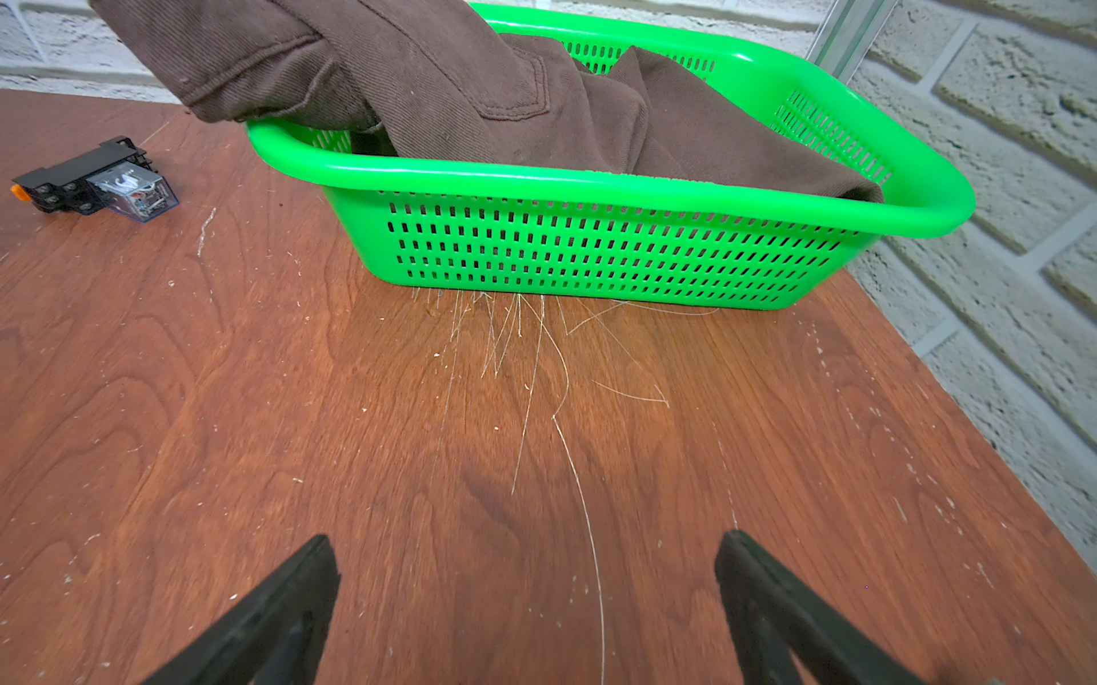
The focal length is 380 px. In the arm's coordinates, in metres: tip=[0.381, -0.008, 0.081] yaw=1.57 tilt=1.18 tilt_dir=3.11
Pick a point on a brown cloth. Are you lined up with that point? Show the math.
Brown cloth: at (470, 93)
Spot straight below the gripper: (511, 605)
Offset right in the picture ≈ -0.030 m
Offset up in the picture ≈ 0.209 m
Picture right, in the arm's axes = (cos(yaw), sin(yaw)) = (cos(1.57), sin(1.57)) = (0.001, 1.000)
Picture up, in the arm's axes = (-sin(yaw), cos(yaw)) = (-1.000, 0.001)
Move = offset right · picture right + offset up · picture up = -0.030 · (0.001, 1.000) + 0.209 · (-1.000, 0.001) = (-0.209, -0.030) m
New position = tip + move = (0.381, -0.008) + (-0.209, -0.030) = (0.172, -0.038) m
Distance to move = √((-0.209)² + (-0.030)²) = 0.211 m
Lined up (within 0.02 m)? 0.211 ≥ 0.02, so no
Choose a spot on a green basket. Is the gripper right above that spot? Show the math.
Green basket: at (447, 224)
Spot straight below the gripper: (511, 605)
Offset right in the picture ≈ -0.038 m
Offset up in the picture ≈ 0.150 m
Picture right, in the arm's axes = (cos(yaw), sin(yaw)) = (cos(1.57), sin(1.57)) = (0.001, 1.000)
Picture up, in the arm's axes = (-sin(yaw), cos(yaw)) = (-1.000, 0.001)
Move = offset right · picture right + offset up · picture up = -0.038 · (0.001, 1.000) + 0.150 · (-1.000, 0.001) = (-0.150, -0.038) m
New position = tip + move = (0.381, -0.008) + (-0.150, -0.038) = (0.231, -0.046) m
Distance to move = √((-0.150)² + (-0.038)²) = 0.155 m
Lined up (within 0.02 m)? 0.155 ≥ 0.02, so no
